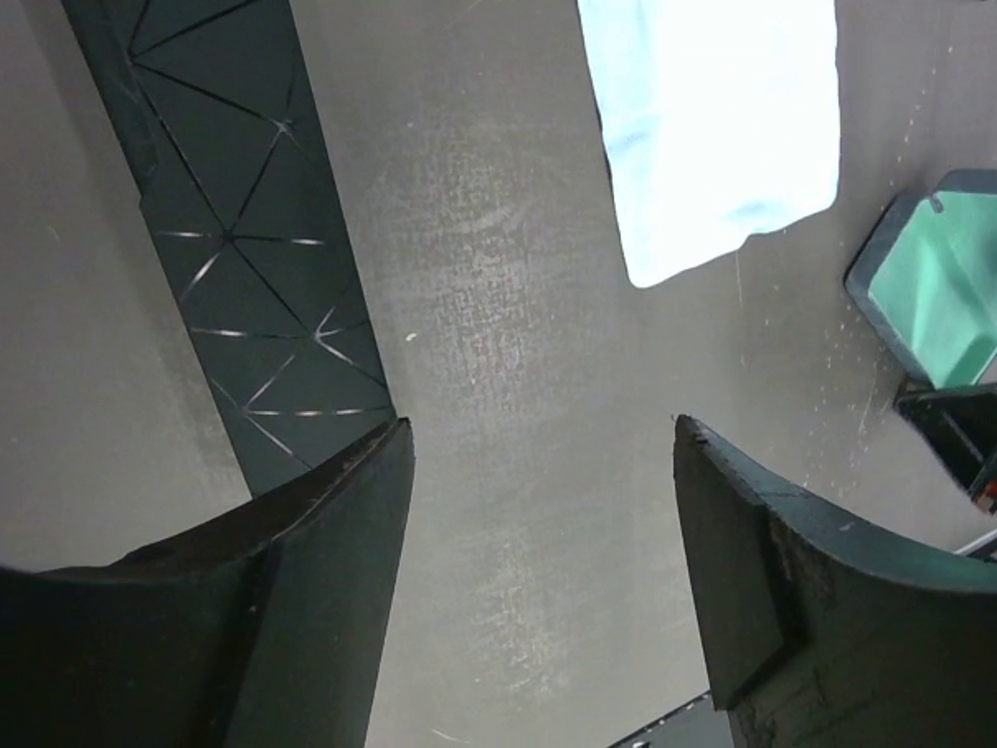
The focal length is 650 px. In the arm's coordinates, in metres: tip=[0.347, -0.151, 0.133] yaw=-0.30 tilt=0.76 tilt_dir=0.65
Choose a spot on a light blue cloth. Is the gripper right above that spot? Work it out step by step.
Light blue cloth: pixel (710, 47)
Going straight down, the gripper lands at: (396, 330)
Error right in the image ~ 0.145 m
Error up in the image ~ 0.111 m
Image right, in the arm's axes = (cos(yaw), sin(yaw)) = (cos(-0.30), sin(-0.30)) = (0.955, -0.296)
Image up, in the arm's axes = (-sin(yaw), cos(yaw)) = (0.296, 0.955)
Move = error right * image right + error up * image up = 0.145 * (0.955, -0.296) + 0.111 * (0.296, 0.955) = (0.171, 0.063) m
Target = tip + move = (0.347, -0.151) + (0.171, 0.063) = (0.518, -0.088) m
Length of the move = sqrt(0.171**2 + 0.063**2) = 0.182 m
Lined up (within 0.02 m)? 0.182 >= 0.02, so no
